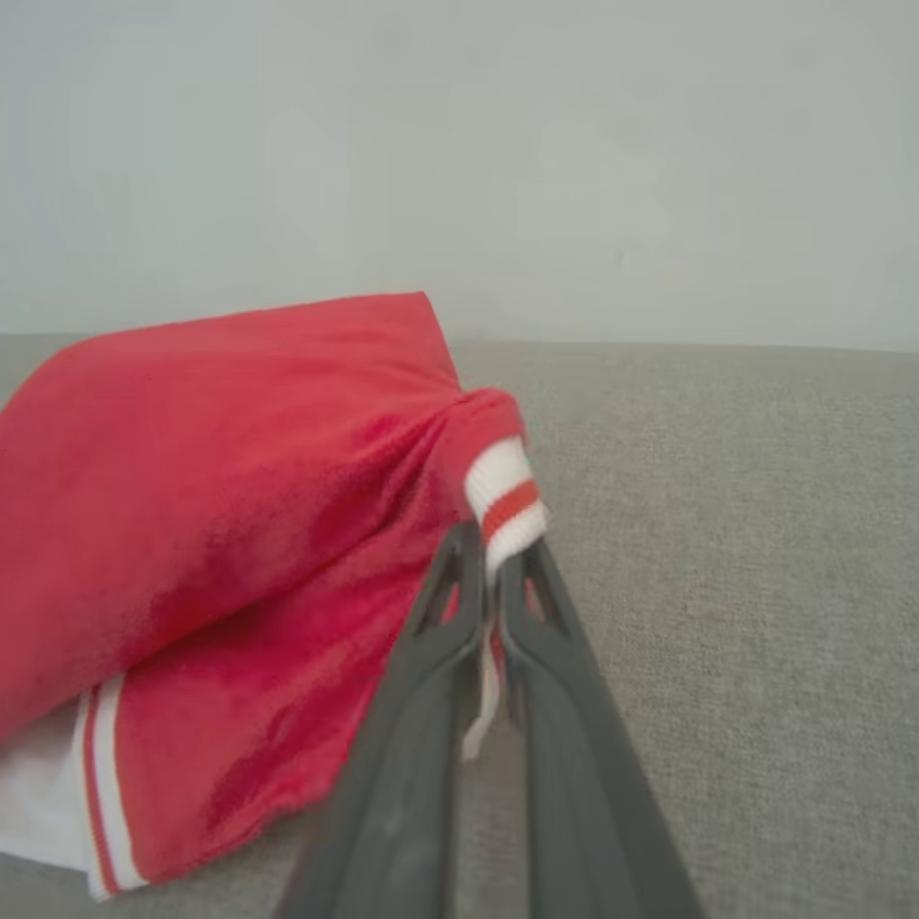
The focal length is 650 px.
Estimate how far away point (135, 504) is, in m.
0.118
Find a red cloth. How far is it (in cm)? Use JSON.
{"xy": [166, 535], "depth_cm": 11.6}
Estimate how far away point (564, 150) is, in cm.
42.0
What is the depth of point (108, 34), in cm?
45.1
